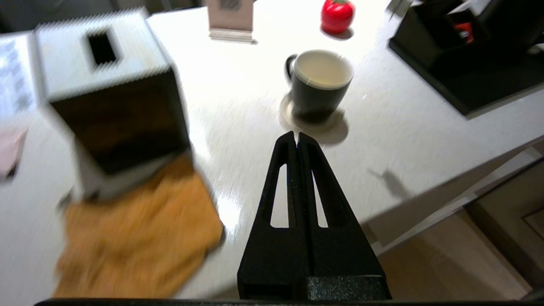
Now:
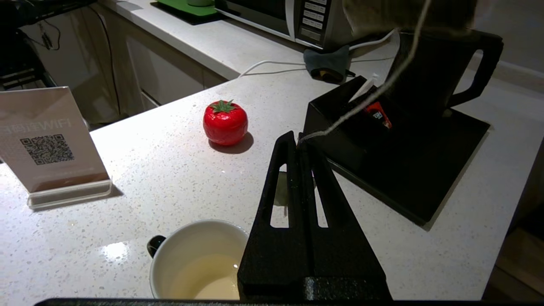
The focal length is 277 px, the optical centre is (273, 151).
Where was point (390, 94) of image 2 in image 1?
[482, 20]
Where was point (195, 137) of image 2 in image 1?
[311, 21]
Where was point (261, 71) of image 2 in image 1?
out of view
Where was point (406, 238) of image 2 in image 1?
[448, 119]
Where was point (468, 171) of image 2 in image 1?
[527, 96]
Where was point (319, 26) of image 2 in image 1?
out of view
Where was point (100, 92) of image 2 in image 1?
out of view
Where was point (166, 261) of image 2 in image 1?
[300, 63]
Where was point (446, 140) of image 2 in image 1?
[519, 70]
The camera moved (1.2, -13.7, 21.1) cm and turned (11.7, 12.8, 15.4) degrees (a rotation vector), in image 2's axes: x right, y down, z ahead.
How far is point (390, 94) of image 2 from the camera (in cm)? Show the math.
Same point in image 1: (482, 20)
Lens distortion: small
Without the rotation = (482, 20) rotated by (-11.7, -12.8, -15.4) degrees = (360, 60)
Shift in y = 60 - 94 = -34 px
Pixels from centre = 60 - 151 = -91 px
Depth = (focal length * move down - pixels from centre * move ahead) / shift = (277 * (-13.7) - (-91) * 21.1) / (-34) = (-3794.9 - (-1920.1)) / (-34) = -1874.8 / (-34) = 55.1 cm
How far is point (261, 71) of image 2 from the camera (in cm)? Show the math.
Same point in image 1: out of view, so can't triangulate
Estimated depth: about 71.6 cm
